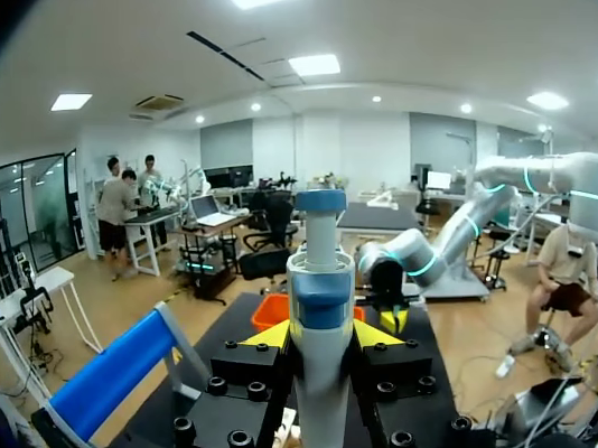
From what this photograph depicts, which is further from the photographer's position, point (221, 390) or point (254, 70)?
point (254, 70)

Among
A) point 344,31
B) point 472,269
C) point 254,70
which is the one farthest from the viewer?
point 254,70

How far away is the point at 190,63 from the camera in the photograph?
2.145 m

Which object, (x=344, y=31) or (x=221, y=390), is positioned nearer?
(x=221, y=390)

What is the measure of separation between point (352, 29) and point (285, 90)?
1.940 m

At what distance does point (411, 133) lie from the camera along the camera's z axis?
14.928ft

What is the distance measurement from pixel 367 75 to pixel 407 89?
2.299 ft

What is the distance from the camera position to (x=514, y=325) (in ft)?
4.282

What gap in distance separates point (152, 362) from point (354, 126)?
5.251 meters

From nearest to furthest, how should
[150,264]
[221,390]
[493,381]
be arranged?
[221,390]
[493,381]
[150,264]

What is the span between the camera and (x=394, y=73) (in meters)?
2.756

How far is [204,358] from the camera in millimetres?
535

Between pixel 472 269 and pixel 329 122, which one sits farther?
pixel 329 122

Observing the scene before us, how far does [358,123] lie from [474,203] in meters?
4.719

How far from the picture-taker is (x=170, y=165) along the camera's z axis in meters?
5.025

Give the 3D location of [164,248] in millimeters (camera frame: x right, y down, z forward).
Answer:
(-2450, 407, 3799)

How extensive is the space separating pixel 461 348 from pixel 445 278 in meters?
1.027

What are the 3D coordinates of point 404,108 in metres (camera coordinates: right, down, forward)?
(2.161, -2.475, 4.223)

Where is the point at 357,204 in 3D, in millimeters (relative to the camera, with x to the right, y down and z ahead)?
(720, -243, 2861)

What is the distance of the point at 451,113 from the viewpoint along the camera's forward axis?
13.109 ft

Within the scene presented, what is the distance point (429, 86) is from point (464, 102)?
0.890 m

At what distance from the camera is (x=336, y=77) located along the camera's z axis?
3.169m

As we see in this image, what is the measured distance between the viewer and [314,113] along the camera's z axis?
485.0 centimetres
